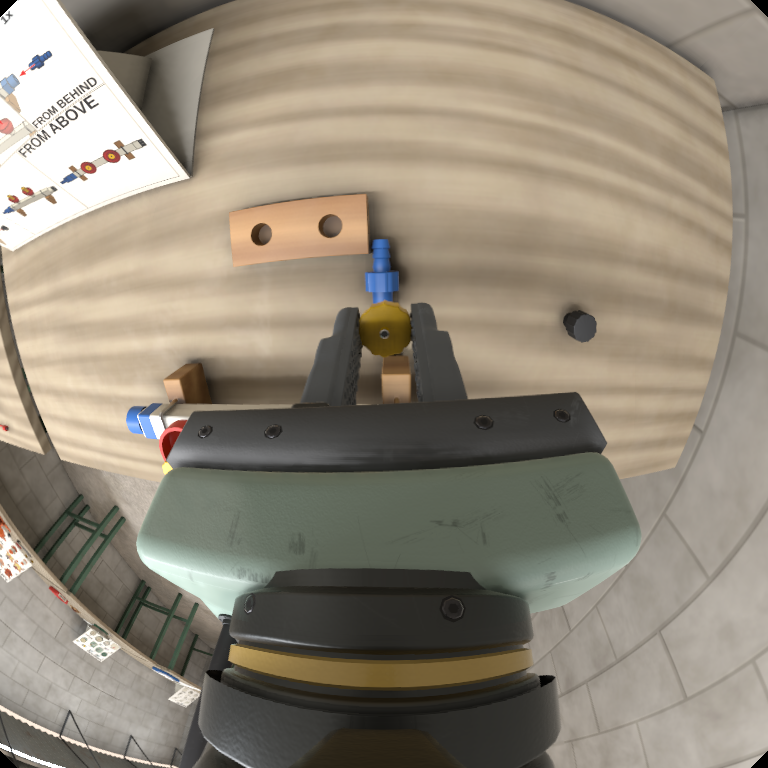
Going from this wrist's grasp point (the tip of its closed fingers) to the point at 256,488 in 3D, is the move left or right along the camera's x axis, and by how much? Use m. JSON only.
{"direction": "left", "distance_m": 0.028}

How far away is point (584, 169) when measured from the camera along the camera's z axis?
0.703ft

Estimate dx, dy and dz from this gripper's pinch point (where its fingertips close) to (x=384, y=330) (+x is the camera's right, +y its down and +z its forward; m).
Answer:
(-0.001, 0.008, -0.023)

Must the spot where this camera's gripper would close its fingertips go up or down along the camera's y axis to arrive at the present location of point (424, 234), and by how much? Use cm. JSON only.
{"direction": "up", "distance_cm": 9.7}

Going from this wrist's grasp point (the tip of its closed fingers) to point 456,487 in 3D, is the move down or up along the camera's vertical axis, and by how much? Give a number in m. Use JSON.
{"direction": "down", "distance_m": 0.051}

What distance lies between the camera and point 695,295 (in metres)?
0.251

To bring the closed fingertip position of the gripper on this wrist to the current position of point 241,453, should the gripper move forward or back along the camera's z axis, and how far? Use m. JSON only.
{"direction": "back", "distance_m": 0.091}

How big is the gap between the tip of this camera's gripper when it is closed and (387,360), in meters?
0.127

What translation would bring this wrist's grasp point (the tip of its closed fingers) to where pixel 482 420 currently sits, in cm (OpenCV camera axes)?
(2.2, 4.0, -8.9)

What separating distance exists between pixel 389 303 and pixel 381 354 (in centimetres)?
2.5

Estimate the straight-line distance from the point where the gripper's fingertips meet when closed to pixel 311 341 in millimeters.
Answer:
153

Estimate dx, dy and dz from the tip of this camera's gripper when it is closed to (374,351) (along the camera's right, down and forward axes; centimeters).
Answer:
(-0.5, 1.6, -1.1)

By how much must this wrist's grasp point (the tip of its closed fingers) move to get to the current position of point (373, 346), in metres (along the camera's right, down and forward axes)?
(-0.006, 0.014, -0.012)

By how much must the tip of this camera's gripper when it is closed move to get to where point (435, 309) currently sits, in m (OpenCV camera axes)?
(0.045, -0.036, 0.120)

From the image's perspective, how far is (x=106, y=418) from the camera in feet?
1.144

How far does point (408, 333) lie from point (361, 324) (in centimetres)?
2.2

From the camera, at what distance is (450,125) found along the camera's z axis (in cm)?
21.0

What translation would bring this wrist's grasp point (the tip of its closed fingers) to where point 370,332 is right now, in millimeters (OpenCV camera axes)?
(-7, 8, -14)

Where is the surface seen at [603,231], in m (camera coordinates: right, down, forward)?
(0.216, -0.150, 0.238)

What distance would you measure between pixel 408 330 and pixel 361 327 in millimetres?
22
